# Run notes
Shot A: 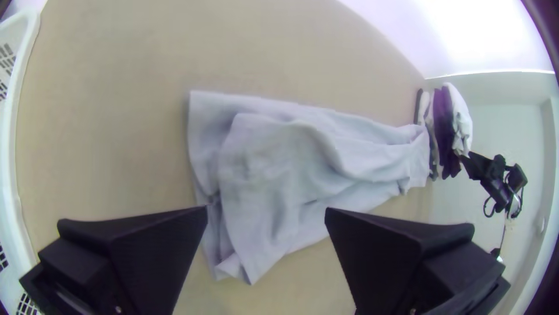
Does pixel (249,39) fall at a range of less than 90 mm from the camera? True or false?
False.
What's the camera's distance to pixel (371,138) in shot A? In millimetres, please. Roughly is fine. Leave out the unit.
327
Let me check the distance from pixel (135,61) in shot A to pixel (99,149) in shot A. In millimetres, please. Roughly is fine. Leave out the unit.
90
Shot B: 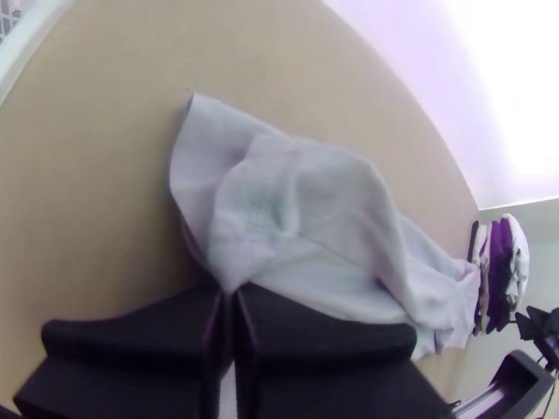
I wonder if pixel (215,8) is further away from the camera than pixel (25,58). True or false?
True.
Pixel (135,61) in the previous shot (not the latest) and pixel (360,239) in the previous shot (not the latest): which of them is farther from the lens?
pixel (135,61) in the previous shot (not the latest)
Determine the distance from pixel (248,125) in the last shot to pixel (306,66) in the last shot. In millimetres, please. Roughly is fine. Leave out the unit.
113
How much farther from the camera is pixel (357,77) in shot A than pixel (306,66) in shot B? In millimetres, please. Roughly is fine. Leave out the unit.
98
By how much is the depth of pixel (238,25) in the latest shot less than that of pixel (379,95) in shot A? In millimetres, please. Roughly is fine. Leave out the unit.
186
